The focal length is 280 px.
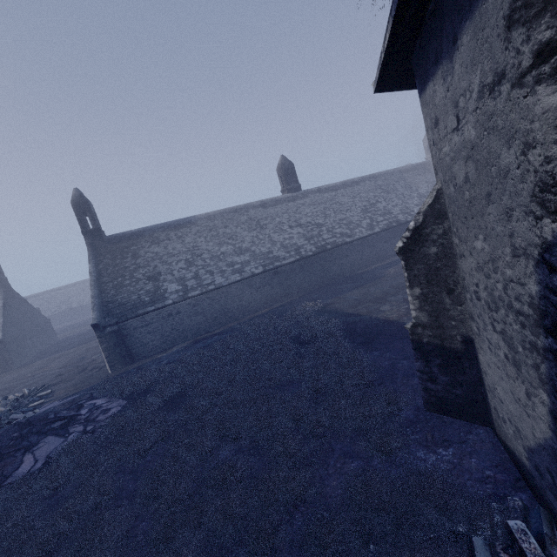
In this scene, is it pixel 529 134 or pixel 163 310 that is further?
pixel 163 310

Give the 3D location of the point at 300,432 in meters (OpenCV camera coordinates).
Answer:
(0.56, 3.90, 7.07)

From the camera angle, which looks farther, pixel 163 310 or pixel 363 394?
pixel 163 310

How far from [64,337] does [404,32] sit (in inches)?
2039

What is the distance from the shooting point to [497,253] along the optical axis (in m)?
3.57

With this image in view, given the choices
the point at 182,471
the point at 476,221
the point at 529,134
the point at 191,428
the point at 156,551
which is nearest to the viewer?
the point at 529,134

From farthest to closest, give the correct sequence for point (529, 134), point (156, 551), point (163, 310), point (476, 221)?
1. point (163, 310)
2. point (156, 551)
3. point (476, 221)
4. point (529, 134)

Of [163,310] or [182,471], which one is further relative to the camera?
[163,310]

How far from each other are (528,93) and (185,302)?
1933cm

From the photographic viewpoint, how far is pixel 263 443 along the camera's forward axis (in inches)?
276

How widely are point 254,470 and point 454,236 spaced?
6.64m

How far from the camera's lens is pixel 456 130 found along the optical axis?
3.86 meters

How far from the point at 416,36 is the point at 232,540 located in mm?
8808

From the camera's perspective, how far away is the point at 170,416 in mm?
10070

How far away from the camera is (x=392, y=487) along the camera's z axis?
4.68 meters

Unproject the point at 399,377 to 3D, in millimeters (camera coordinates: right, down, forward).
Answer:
(3625, 2971, 8375)

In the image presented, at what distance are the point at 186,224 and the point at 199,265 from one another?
219 inches

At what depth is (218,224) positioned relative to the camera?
990 inches

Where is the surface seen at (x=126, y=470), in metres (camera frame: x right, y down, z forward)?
(-4.30, 5.43, 7.88)

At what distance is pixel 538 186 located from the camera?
2475 millimetres

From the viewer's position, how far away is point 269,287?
21.9 meters

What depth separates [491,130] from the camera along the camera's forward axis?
118 inches

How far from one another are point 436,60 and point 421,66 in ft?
2.47
